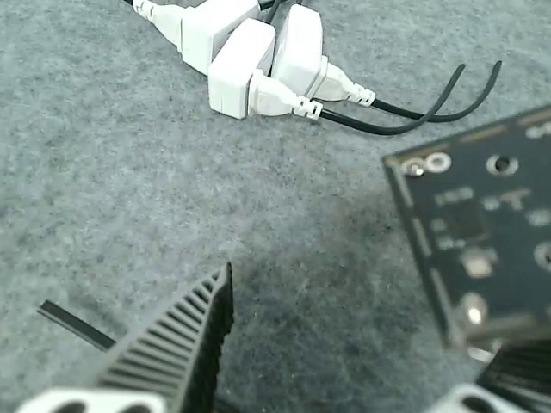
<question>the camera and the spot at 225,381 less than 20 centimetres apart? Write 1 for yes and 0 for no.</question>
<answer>1</answer>
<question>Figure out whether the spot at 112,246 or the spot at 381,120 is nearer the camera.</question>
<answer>The spot at 112,246</answer>
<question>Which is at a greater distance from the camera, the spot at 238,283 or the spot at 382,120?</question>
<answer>The spot at 382,120</answer>
